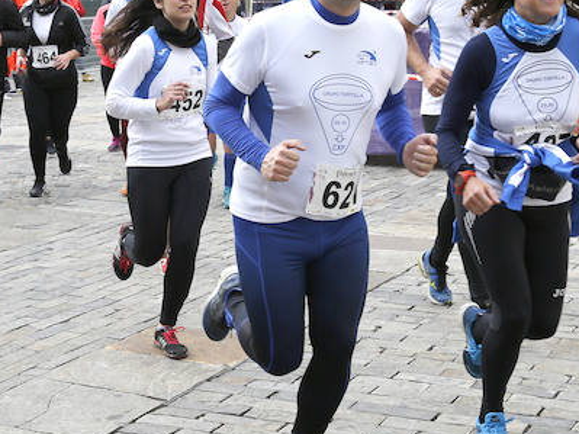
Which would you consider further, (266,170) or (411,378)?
(411,378)

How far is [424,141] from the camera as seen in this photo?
384 cm

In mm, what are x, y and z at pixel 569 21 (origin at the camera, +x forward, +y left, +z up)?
(4340, -1005, 705)

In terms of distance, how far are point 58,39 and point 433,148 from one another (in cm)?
649

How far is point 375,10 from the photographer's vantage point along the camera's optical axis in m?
3.98

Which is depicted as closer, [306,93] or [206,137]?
[306,93]

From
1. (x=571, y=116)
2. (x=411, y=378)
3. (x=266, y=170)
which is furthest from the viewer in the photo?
(x=411, y=378)

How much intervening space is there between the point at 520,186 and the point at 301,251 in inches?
32.5

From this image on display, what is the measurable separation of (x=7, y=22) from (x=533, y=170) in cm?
630

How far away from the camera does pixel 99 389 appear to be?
517cm

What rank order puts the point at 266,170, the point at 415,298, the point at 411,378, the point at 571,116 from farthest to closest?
1. the point at 415,298
2. the point at 411,378
3. the point at 571,116
4. the point at 266,170

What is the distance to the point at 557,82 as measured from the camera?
425 cm

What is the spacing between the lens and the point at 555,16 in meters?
4.27

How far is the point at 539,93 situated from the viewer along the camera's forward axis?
13.9 feet

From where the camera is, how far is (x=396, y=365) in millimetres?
5483

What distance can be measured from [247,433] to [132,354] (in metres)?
1.18

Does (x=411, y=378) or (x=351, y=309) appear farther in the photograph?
(x=411, y=378)

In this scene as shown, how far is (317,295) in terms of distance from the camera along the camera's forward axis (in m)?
3.92

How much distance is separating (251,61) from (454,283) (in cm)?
356

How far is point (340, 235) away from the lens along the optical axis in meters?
3.89

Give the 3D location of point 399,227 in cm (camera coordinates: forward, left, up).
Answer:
(860, -78, -7)

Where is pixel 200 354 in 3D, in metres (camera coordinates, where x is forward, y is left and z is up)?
(5.66, 0.42, -0.65)

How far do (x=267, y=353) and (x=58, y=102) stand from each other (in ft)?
20.9
